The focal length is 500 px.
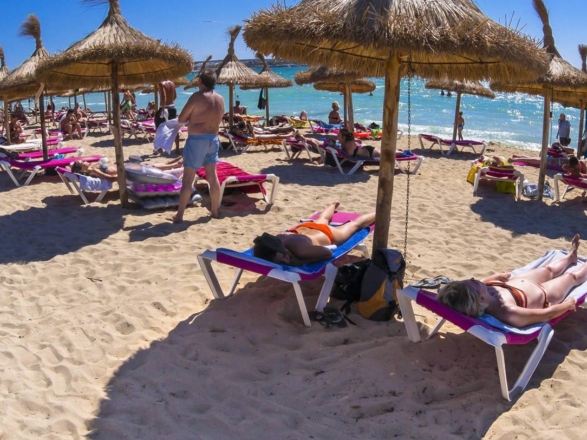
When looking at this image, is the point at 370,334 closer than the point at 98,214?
Yes

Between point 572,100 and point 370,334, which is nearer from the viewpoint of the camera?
point 370,334

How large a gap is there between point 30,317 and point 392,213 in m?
3.93

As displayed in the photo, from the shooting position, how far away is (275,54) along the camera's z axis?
3765mm

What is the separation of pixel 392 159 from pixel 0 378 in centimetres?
277

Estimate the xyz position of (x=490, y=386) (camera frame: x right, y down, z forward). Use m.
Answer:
(1.08, 0.91, 2.81)

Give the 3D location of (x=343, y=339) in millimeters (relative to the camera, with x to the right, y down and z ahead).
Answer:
(312, 750, 3158)

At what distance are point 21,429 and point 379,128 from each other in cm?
1597

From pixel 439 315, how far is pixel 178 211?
333 centimetres

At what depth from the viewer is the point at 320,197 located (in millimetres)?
6823

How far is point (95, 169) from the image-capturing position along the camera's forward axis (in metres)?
6.57

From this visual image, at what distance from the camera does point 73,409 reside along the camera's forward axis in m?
2.50

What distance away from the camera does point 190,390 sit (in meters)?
2.67

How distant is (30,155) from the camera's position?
8.91m

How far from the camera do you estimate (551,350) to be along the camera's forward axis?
3201mm

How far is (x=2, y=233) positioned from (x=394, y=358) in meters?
4.42

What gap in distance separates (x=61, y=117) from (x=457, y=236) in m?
19.8

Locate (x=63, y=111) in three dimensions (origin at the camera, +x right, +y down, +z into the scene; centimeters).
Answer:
(-1118, -528, 2388)

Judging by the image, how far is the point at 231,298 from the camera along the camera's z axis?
3672mm

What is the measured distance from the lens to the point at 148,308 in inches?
139

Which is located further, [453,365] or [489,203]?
[489,203]

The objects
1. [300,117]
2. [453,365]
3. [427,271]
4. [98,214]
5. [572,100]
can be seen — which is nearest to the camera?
[453,365]

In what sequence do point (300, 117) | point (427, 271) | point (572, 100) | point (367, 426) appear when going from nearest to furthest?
point (367, 426), point (427, 271), point (572, 100), point (300, 117)
